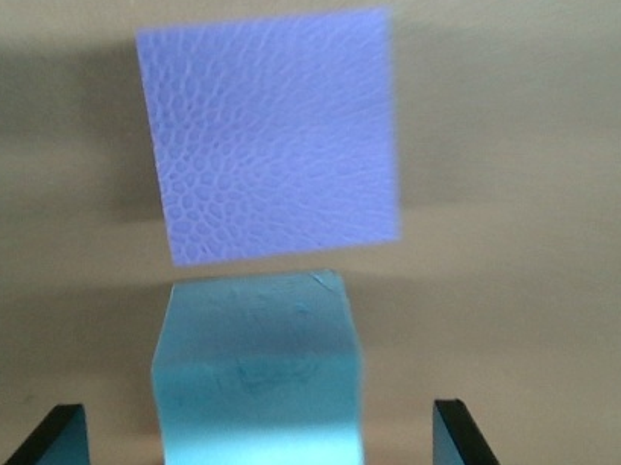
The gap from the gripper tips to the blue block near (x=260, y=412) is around 1.1 centimetres.
